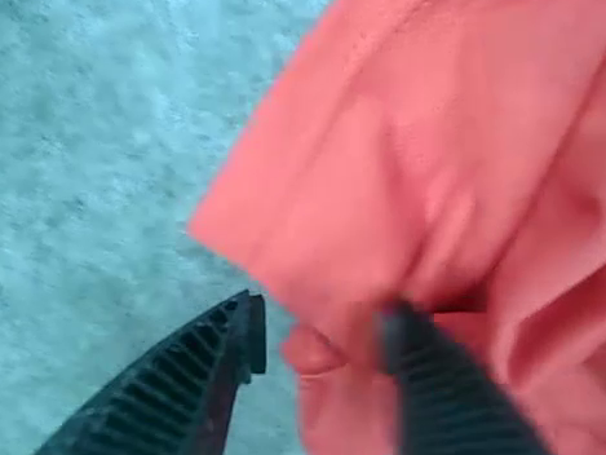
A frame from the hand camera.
Input: Tell me the distance from the viewpoint to pixel (145, 338). Answer in inches. No need to be exact. Number only.
Output: 7
Input: How far into the scene is pixel (7, 416), counting from the camera, in inches? No need to be exact. Number only.
Output: 8
Input: Camera distance of pixel (450, 45), in inches? No need to be exact. Number only.
Output: 6
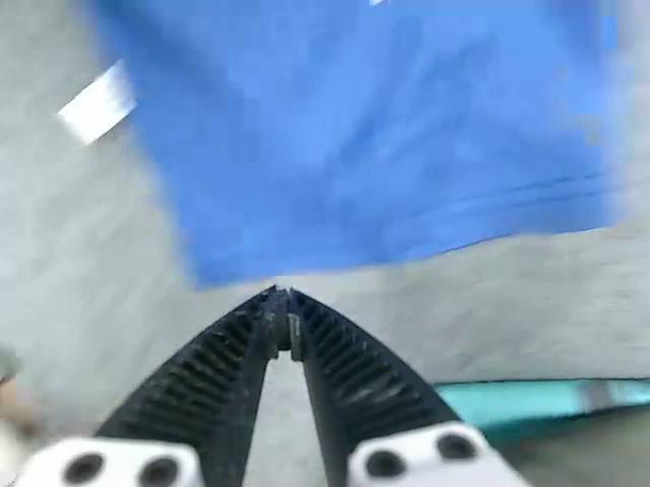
Input: Tell me the distance from the viewpoint to pixel (532, 149). Answer in inches. No need to be exact. Number only.
Output: 7
Input: How far into the scene is pixel (47, 285), counting from the camera, in inches? No need to be exact. Number only.
Output: 8
Input: Camera distance of pixel (378, 335), in inches? No need to be exact. Number only.
Output: 9
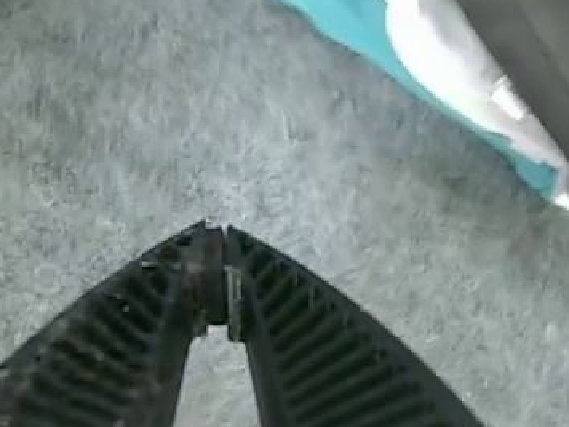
Input: Tell me the distance from the viewpoint to pixel (325, 351). Answer in inches. No need to be exact. Number only.
Output: 4
Input: How far into the scene is pixel (266, 2), counting from the camera, in inches? No need to be exact. Number only.
Output: 9
Input: Camera distance of pixel (165, 341), in inches? No need to be exact. Number only.
Output: 4
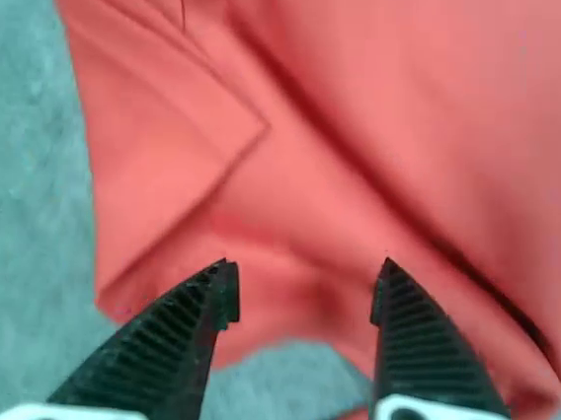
Input: Tell me the distance from the viewpoint to pixel (319, 168). Answer in inches. No need to be exact. Number only.
Output: 6
Input: How far into the scene is pixel (188, 151), counting from the camera, in inches? No need to be exact. Number only.
Output: 6
Input: Camera distance of pixel (313, 47), in inches? No need to be exact. Number only.
Output: 6
